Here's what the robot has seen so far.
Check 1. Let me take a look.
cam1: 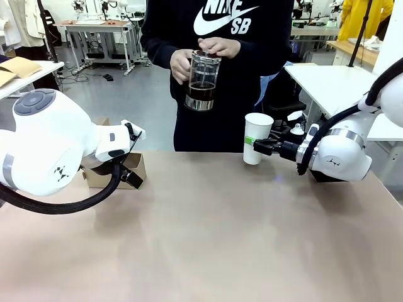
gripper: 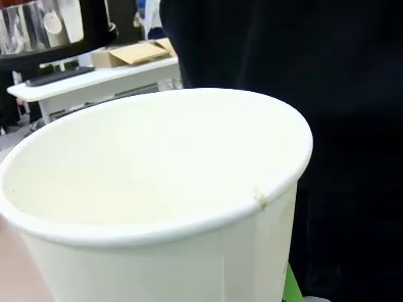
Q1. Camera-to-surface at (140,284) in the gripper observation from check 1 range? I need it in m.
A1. Approximately 0.07 m

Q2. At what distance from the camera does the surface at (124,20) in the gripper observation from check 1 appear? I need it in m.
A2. Approximately 6.22 m

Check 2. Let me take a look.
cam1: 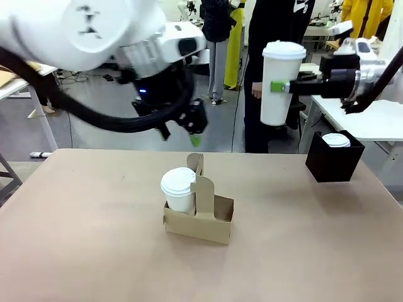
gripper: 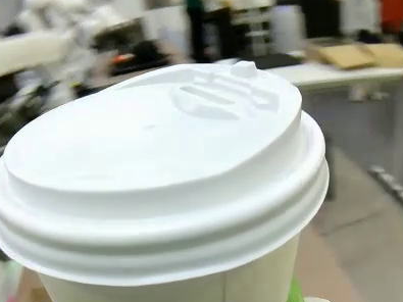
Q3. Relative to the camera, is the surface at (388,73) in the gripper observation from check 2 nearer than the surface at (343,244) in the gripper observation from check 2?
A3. Yes

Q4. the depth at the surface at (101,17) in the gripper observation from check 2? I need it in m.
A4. Approximately 2.14 m

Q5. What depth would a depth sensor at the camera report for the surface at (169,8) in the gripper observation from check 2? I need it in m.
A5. Approximately 6.05 m

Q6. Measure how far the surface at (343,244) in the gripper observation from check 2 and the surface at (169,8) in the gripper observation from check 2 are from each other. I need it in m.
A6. Approximately 5.25 m

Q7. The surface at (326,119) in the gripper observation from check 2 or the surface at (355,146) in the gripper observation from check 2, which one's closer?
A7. The surface at (355,146) in the gripper observation from check 2

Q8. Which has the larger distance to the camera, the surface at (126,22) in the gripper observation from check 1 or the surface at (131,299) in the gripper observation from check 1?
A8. The surface at (126,22) in the gripper observation from check 1

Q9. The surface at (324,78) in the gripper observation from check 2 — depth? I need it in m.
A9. Approximately 1.59 m

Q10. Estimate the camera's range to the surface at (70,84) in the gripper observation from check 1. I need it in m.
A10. Approximately 1.53 m

